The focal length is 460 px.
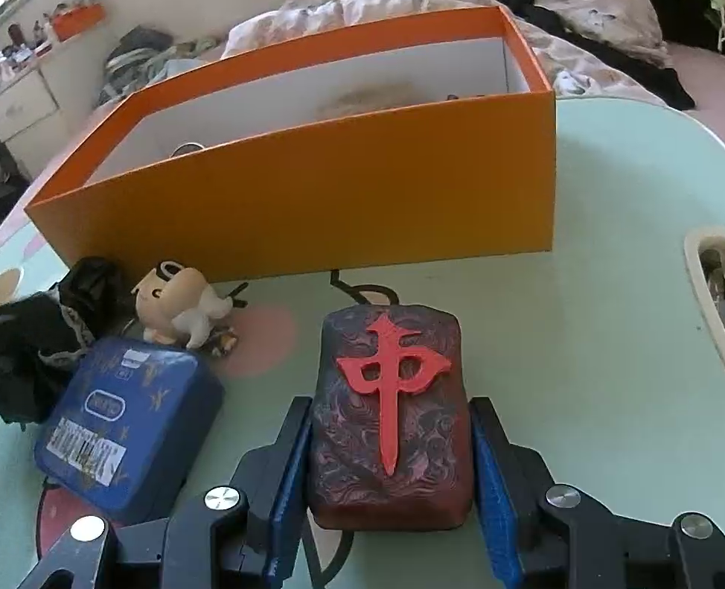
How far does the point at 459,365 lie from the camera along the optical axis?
0.354 feet

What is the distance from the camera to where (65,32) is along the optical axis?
1086 millimetres

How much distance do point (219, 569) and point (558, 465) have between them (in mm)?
87

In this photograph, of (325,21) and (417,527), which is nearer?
(417,527)

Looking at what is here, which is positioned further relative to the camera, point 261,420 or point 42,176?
point 42,176

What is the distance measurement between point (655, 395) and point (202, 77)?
27.3 cm

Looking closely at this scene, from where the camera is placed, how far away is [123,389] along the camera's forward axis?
136mm

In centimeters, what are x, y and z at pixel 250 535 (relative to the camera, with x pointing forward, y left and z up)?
(7.1, 2.0, -4.2)

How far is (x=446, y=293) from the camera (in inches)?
6.25

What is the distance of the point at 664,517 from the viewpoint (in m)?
0.087

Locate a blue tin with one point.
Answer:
(129, 430)

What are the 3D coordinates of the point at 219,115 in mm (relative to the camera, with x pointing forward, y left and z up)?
(250, 87, 106)

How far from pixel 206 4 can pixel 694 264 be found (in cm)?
155.3

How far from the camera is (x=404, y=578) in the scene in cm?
9.8

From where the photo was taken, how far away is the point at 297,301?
0.574ft

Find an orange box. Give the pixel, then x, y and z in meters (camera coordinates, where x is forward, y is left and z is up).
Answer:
(314, 197), at (0.153, 0.016, 0.033)

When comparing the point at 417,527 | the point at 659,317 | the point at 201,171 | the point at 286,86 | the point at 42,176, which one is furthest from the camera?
the point at 42,176

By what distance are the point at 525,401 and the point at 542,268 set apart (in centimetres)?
5.4

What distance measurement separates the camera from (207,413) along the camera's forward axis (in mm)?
142

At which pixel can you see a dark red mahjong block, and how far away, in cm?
[390, 378], 10.3 cm
